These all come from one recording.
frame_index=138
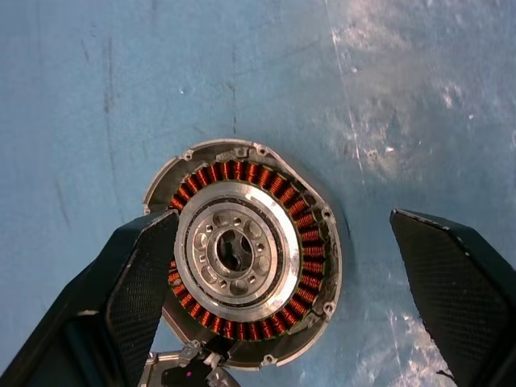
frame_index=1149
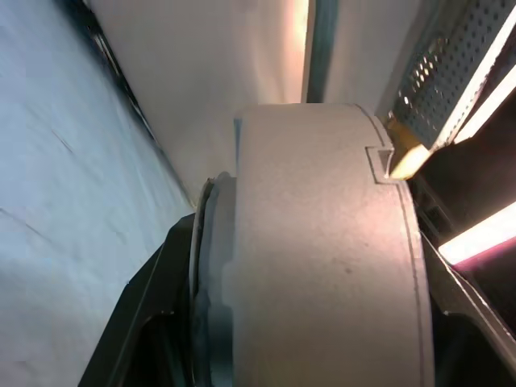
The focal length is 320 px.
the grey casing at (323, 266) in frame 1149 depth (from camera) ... 6.0 cm.
